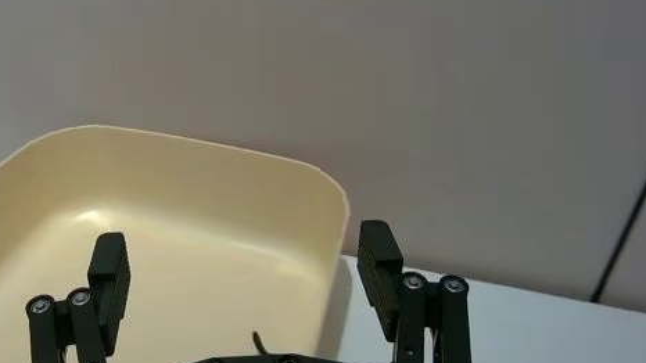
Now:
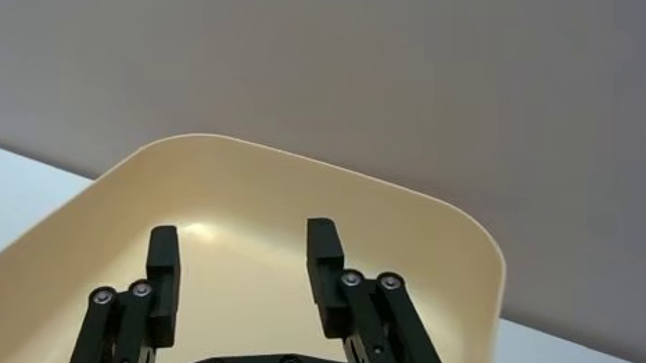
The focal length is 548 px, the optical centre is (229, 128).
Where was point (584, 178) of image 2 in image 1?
[407, 129]
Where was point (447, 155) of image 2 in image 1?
[297, 123]
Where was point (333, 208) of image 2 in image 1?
[209, 182]
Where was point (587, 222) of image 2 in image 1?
[416, 167]
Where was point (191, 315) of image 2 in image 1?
hidden
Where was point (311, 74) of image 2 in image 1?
[172, 61]
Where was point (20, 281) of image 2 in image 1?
out of view
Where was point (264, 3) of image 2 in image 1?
out of view
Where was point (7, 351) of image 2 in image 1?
out of view
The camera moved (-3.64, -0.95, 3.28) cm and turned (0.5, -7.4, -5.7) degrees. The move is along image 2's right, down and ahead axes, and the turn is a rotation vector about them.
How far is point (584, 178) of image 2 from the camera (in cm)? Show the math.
Same point in image 1: (407, 129)
Lens distortion: small
Corrected for the turn = (407, 129) rotated by (-0.5, 7.4, 5.7) degrees = (488, 156)
Disparity in x = 488 - 584 = -96 px
Pixels from centre = 488 - 229 = 259 px
Depth = (focal length × move right - pixels from centre × move ahead) / disparity = (548 × (-3.64) - 259 × 3.28) / (-96) = (-1994.72 - 849.52) / (-96) = -2844.24 / (-96) = 29.6 cm
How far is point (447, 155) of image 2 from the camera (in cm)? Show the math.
Same point in image 1: (297, 123)
Lens distortion: small
Corrected for the turn = (297, 123) rotated by (-0.5, 7.4, 5.7) degrees = (370, 138)
Disparity in x = 370 - 447 = -77 px
Pixels from centre = 370 - 229 = 141 px
Depth = (focal length × move right - pixels from centre × move ahead) / disparity = (548 × (-3.64) - 141 × 3.28) / (-77) = (-1994.72 - 462.48) / (-77) = -2457.2 / (-77) = 31.9 cm
